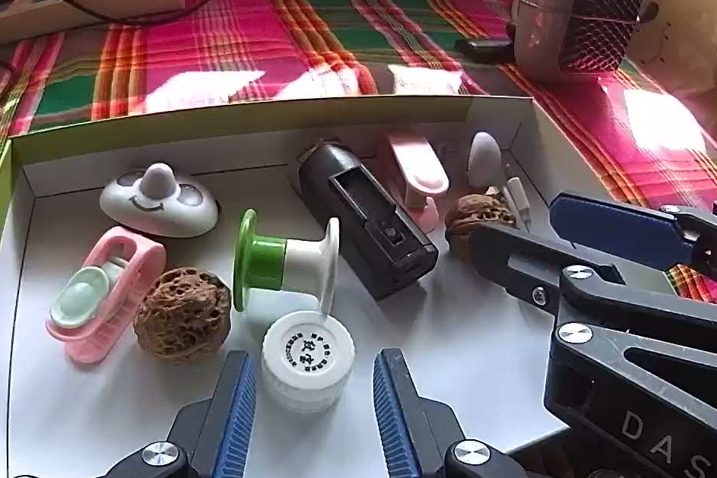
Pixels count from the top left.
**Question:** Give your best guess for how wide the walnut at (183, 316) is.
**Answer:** 2.6 cm.

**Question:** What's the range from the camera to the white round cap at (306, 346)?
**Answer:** 13.2 cm.

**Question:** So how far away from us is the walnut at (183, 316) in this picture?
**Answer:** 12.6 cm.

